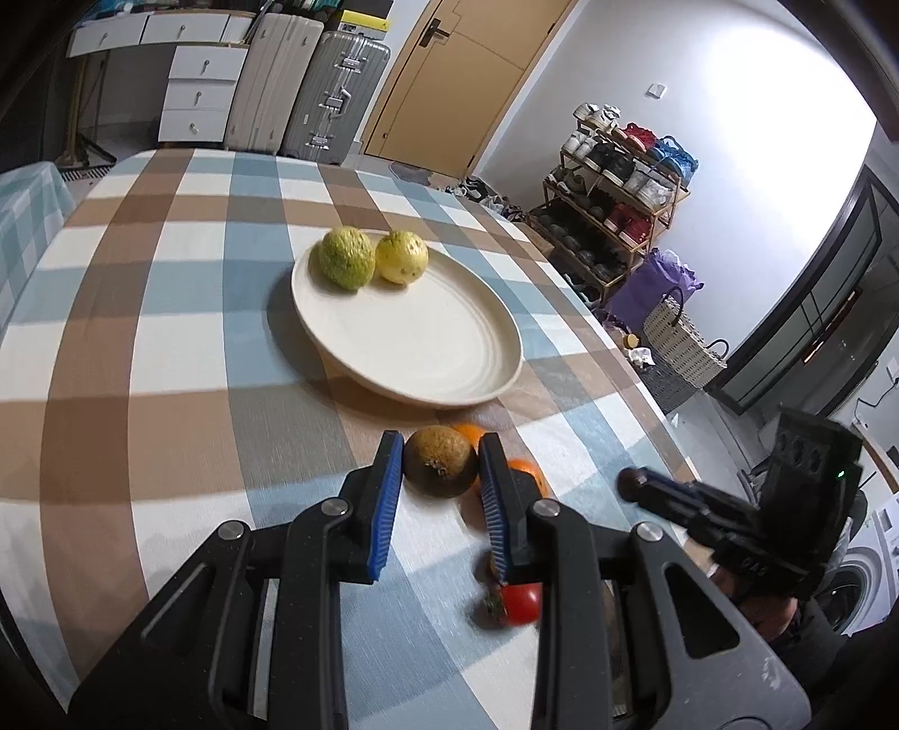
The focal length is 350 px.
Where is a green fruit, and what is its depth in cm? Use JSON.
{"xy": [346, 257], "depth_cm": 28.8}
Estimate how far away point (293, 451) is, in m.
0.20
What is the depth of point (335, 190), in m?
0.47
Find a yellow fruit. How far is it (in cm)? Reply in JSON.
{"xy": [400, 257], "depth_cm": 32.8}
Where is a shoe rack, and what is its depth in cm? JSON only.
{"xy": [618, 192], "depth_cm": 168.5}
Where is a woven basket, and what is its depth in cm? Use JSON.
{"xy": [683, 343], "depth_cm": 108.7}
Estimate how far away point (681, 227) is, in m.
1.55
